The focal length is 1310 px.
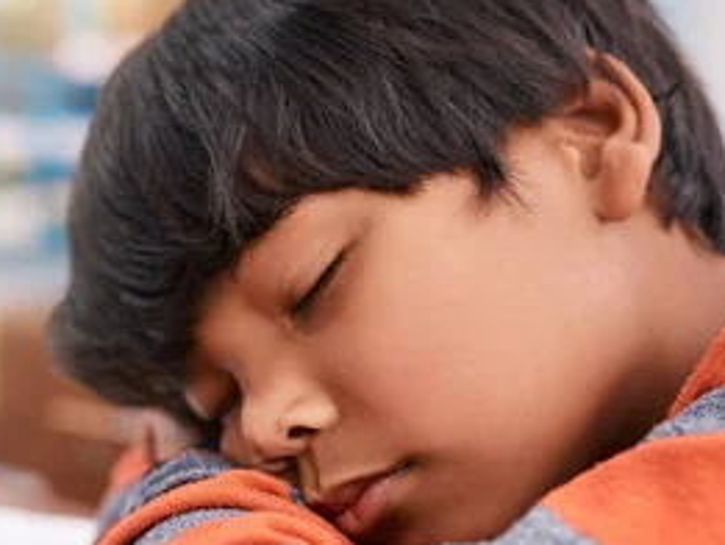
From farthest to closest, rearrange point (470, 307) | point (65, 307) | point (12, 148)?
1. point (12, 148)
2. point (65, 307)
3. point (470, 307)

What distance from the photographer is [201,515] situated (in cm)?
33

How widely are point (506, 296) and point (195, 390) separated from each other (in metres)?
0.13

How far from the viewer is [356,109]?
0.41 metres

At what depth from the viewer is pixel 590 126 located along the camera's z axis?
45 cm

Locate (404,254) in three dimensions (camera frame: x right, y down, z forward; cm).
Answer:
(1, -1, 40)

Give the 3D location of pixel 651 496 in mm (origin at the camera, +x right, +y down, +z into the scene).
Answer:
(64, 50, 291)

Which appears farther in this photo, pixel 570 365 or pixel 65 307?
pixel 65 307

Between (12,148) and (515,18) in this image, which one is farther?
(12,148)

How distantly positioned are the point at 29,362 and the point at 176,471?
89cm

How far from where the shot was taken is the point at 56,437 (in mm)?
1269

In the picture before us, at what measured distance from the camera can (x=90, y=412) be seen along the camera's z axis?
1.19m

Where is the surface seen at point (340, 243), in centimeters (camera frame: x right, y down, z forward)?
(-1, -1, 40)

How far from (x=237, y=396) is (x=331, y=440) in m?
0.07

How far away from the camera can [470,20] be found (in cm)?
44

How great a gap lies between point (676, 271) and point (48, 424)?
92 cm

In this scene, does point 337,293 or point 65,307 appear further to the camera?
point 65,307

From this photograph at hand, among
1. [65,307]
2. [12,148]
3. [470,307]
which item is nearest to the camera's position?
[470,307]

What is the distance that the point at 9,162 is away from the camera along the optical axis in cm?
343

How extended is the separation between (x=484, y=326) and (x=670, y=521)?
0.13 m

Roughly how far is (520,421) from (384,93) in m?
0.11

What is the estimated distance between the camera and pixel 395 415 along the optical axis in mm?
406

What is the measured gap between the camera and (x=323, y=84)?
16.3 inches
